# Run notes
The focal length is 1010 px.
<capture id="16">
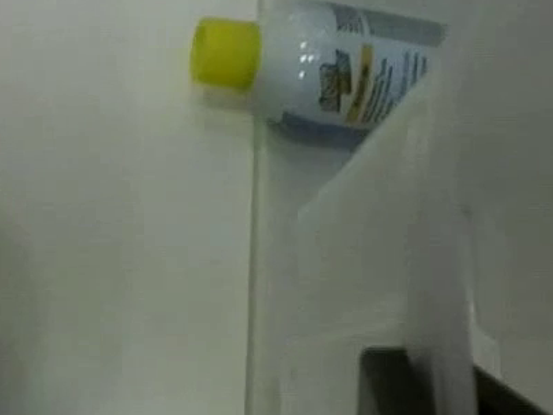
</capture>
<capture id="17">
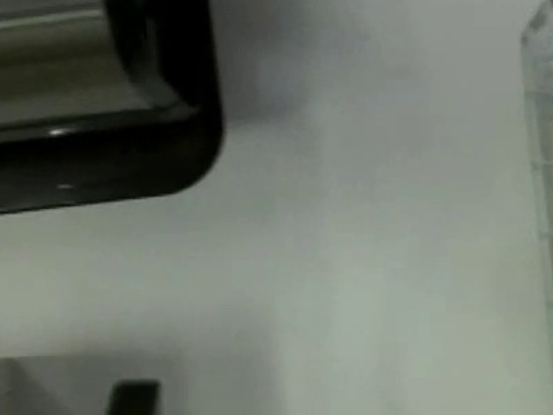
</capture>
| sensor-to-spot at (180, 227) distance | 53.2 cm |
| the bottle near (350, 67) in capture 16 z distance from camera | 49.3 cm |
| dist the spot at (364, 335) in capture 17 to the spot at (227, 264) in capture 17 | 8.1 cm |
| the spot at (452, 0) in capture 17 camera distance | 53.0 cm |
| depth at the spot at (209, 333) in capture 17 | 52.6 cm |
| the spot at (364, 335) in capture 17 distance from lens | 51.9 cm |
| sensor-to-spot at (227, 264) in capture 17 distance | 52.8 cm |
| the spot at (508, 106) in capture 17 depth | 52.3 cm |
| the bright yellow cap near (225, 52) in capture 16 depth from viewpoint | 49.2 cm |
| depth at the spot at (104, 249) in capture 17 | 53.4 cm |
